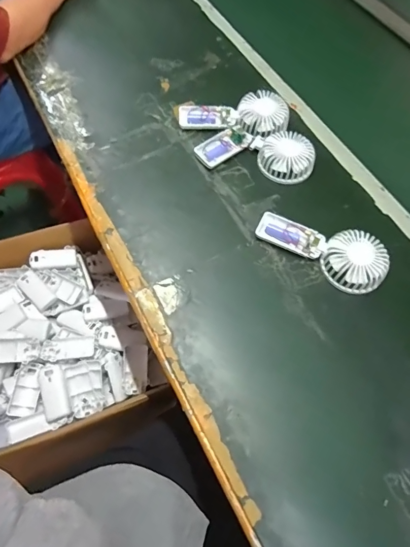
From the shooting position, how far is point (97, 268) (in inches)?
32.44

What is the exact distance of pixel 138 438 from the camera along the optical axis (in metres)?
0.607

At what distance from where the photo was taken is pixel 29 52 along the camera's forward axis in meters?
0.731

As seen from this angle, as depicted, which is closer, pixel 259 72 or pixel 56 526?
pixel 56 526

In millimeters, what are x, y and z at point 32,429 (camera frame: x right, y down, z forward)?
(-295, 266, 656)

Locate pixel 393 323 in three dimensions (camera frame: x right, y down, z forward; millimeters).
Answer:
(256, 68, 523)

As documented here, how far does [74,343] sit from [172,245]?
0.322 meters

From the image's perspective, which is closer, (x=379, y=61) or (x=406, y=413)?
(x=406, y=413)

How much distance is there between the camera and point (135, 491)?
0.499m

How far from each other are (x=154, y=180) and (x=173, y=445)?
1.378ft

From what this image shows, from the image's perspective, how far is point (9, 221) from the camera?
137.8cm

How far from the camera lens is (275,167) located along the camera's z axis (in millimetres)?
599

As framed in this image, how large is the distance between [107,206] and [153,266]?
12.5 centimetres

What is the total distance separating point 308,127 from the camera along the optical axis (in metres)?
0.666

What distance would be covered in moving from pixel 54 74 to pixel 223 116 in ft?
1.068

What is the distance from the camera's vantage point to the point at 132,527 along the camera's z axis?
474mm

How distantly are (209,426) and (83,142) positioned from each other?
1.605 feet

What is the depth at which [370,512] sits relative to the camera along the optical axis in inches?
16.29

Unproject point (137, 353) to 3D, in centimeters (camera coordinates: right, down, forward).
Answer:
(-13.0, 15.4, 73.8)

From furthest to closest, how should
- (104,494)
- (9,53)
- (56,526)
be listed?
1. (9,53)
2. (104,494)
3. (56,526)

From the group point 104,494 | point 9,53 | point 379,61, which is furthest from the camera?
point 379,61

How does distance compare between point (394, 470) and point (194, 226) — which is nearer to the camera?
point (394, 470)

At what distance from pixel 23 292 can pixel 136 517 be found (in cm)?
49.1
